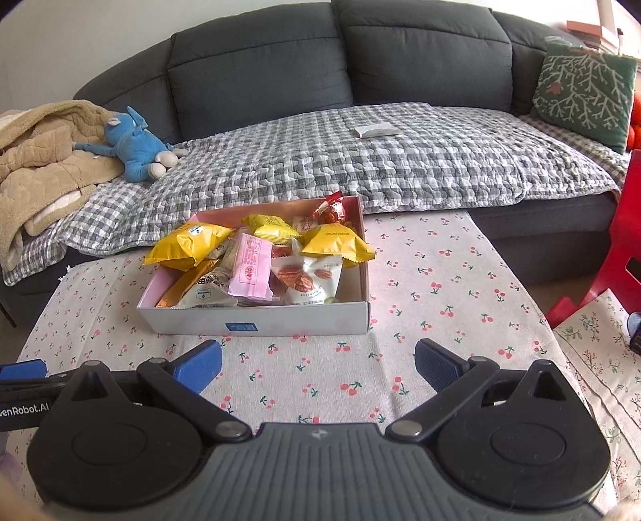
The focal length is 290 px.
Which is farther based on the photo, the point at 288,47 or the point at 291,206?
the point at 288,47

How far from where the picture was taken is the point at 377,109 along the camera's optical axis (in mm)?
719

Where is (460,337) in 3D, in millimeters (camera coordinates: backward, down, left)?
(-262, 63, -139)

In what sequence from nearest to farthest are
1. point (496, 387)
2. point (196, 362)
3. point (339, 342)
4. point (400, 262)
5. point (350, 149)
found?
point (496, 387), point (196, 362), point (339, 342), point (400, 262), point (350, 149)

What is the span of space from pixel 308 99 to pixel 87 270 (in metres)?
0.739

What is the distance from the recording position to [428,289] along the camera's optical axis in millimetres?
315

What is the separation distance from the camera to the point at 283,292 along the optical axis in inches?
11.24

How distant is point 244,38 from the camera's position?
2.334 feet

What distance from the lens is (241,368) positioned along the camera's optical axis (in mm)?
272

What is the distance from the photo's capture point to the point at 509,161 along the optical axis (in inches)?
16.45

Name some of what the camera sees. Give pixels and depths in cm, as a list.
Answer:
- box (257, 321): 28.1 cm
- snacks (257, 257): 28.1 cm

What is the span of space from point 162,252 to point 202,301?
0.321 feet

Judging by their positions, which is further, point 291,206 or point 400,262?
point 291,206

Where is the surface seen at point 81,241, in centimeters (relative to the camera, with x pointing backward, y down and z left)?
(-48.1, -6.5, 49.7)

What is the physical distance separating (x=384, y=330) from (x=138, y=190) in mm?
688

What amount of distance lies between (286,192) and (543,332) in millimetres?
395

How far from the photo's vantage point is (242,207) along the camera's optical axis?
0.419 meters

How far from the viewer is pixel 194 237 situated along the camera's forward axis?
1.132ft
